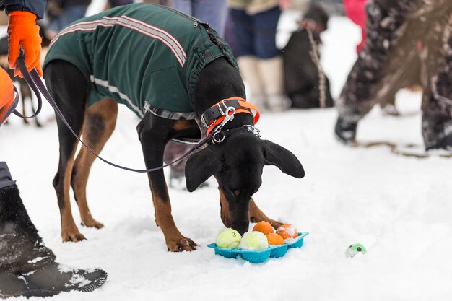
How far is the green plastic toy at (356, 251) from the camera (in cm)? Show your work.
Edge pixels: (345, 254), (365, 248)
Physical span ≈ 9.1 cm
Span in pixels = √((365 - 345)² + (254 - 248)²) = 21 px
Focal length ≈ 580 px
Distance from the camera = focal length · physical span / span in pixels = 580 · 9.1 / 21 = 251.3 cm
